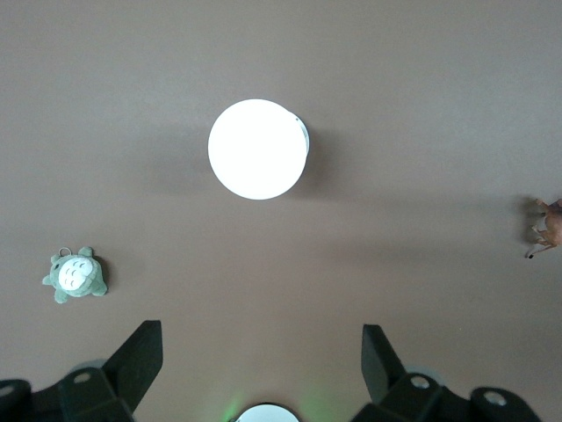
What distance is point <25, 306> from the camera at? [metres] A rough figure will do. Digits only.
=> 0.69
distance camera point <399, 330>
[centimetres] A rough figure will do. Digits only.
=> 68
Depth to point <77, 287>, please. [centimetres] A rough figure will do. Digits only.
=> 61
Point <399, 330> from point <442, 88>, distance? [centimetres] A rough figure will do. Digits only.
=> 46
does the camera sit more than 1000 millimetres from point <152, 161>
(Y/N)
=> N
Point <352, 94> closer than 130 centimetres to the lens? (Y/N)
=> Y
